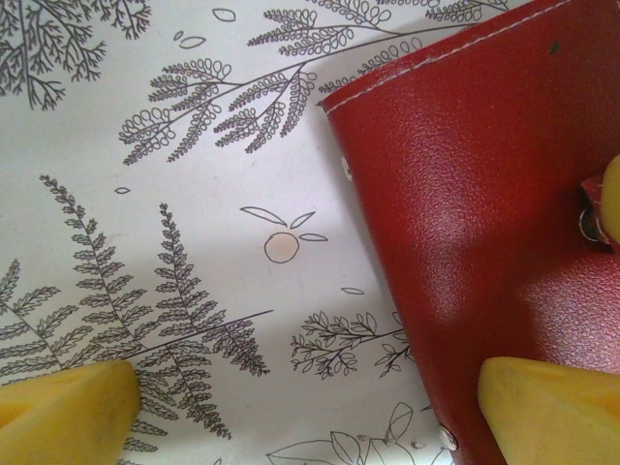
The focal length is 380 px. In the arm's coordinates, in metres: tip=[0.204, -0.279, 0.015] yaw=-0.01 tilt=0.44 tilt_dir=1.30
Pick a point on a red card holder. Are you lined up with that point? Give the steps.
Red card holder: pixel (472, 139)
Going straight down, the gripper lands at: (318, 365)
Gap right in the picture ~ 0.030 m
Gap up in the picture ~ 0.054 m
Picture right, in the arm's axes = (cos(yaw), sin(yaw)) = (cos(-0.01), sin(-0.01)) = (1.000, -0.010)
Picture up, in the arm's axes = (-sin(yaw), cos(yaw)) = (0.010, 1.000)
Move = gap right * picture right + gap up * picture up = 0.030 * (1.000, -0.010) + 0.054 * (0.010, 1.000) = (0.031, 0.054) m
Goal = tip + move = (0.204, -0.279) + (0.031, 0.054) = (0.235, -0.225) m
Length of the move = sqrt(0.031**2 + 0.054**2) = 0.062 m
Lined up (within 0.02 m)? 0.062 >= 0.02, so no
